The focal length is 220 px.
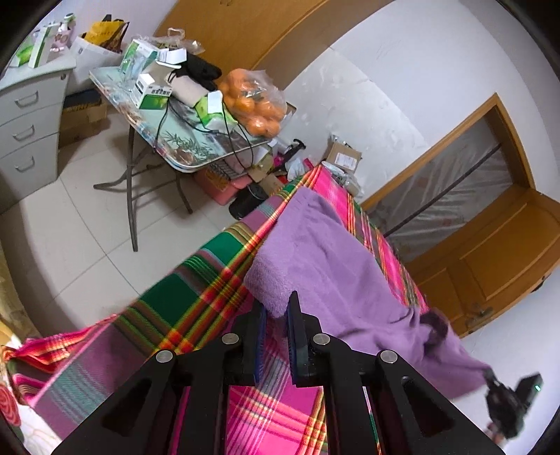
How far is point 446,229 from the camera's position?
1.527 metres

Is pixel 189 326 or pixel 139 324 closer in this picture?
pixel 139 324

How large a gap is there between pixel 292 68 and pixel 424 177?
1.281 metres

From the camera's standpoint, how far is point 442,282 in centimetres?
122.8

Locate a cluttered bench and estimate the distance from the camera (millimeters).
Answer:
[182,140], 447 millimeters

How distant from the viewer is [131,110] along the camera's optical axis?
0.365m

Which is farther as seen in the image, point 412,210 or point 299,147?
point 412,210

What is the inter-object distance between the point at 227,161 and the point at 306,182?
2.735ft

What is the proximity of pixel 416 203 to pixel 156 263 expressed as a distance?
73.87 inches

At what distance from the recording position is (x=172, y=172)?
44.52 inches

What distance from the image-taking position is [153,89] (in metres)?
0.369

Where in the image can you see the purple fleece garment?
(336, 266)

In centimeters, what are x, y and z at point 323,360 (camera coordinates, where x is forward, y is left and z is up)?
(7.2, -1.7, -4.6)

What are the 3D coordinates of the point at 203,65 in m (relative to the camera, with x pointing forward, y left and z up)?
(0.512, 0.252, 0.587)

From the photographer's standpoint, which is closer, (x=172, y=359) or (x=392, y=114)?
(x=172, y=359)

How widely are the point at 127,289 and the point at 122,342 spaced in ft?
2.508

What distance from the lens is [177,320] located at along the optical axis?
0.438 feet

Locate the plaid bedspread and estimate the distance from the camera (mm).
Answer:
[196,280], 162 mm

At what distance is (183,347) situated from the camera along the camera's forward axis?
0.410 feet

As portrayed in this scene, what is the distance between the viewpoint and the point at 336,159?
1.218 meters
